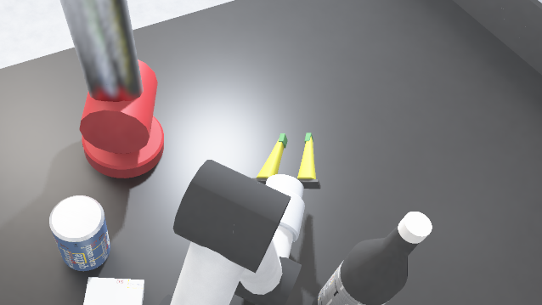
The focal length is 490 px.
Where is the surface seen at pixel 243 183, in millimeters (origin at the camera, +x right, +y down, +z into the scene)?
(-25, 27, 436)

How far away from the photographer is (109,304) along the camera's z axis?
68.0 cm

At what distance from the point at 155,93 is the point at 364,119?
0.442m

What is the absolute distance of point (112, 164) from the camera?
0.809 meters

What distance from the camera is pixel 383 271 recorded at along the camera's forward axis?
579 millimetres

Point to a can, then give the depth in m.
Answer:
(81, 232), 0.649 m

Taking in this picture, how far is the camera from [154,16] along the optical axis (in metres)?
2.213

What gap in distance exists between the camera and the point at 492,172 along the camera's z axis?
1.004 meters

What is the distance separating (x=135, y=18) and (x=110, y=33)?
1667 mm

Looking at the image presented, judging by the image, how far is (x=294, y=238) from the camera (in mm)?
723

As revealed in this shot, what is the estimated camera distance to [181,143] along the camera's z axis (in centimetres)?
90.5

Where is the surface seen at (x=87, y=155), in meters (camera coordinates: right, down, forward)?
(-0.311, 0.004, 0.816)

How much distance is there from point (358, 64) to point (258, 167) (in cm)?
38.2

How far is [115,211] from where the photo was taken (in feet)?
2.616

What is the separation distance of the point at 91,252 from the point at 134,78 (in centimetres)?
26.1
